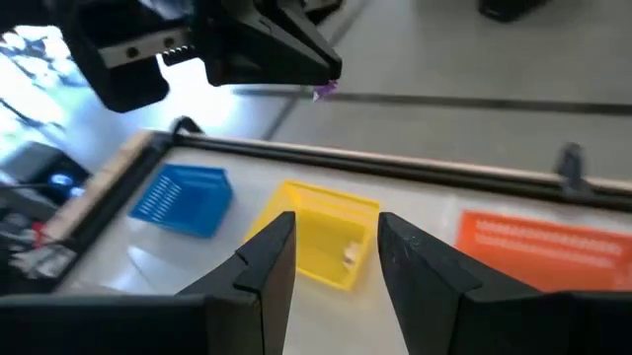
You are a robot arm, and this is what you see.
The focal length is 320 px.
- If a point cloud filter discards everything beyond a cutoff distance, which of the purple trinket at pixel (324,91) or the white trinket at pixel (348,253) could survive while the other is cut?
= the purple trinket
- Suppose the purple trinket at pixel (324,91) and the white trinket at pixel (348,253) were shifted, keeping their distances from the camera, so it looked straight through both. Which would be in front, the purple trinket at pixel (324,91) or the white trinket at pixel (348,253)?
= the purple trinket
